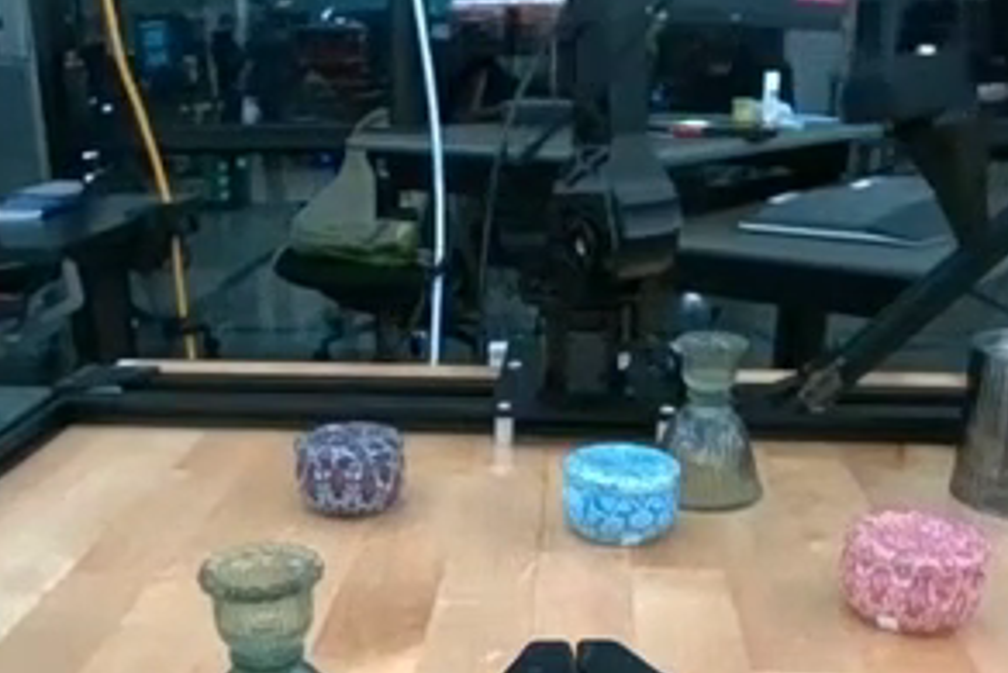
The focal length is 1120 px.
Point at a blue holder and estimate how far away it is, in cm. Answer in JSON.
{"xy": [626, 478], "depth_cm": 59.1}
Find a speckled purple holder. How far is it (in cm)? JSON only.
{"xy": [350, 450], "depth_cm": 63.0}
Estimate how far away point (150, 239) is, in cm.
250.9
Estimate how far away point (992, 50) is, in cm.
52.0
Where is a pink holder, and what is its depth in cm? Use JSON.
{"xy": [916, 553], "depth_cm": 49.7}
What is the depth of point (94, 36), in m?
3.283
